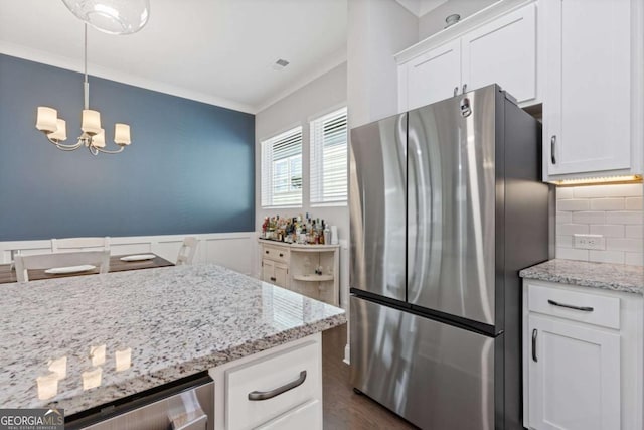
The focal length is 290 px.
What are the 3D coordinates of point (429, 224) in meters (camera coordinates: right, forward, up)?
(0.58, 1.58, -0.05)

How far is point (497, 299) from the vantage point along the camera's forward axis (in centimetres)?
136

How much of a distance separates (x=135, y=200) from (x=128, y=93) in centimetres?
147

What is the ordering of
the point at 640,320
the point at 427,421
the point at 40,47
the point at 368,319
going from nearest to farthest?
the point at 640,320, the point at 427,421, the point at 368,319, the point at 40,47

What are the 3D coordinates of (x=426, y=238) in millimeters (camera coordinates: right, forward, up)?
(567, 1591, -126)

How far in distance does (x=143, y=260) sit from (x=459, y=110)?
113 inches

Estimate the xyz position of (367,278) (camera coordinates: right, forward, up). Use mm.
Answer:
(298, 1904, -413)

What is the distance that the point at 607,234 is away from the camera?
1722 mm

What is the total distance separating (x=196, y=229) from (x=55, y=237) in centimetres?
162

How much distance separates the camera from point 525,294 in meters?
1.52

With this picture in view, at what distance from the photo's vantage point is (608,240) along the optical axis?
5.63 ft

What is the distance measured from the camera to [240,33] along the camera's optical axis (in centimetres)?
306

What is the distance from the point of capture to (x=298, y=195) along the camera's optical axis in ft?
13.8

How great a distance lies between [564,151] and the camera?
1612mm

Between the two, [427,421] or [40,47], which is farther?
[40,47]

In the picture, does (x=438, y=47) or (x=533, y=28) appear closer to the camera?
(x=533, y=28)

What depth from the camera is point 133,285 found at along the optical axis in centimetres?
107

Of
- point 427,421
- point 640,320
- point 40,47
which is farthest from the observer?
point 40,47

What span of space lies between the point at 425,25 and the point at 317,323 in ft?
9.35

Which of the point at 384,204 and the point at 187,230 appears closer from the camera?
the point at 384,204

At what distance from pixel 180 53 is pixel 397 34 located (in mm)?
2544

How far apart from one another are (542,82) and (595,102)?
0.91 feet

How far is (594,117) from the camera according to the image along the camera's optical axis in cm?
151
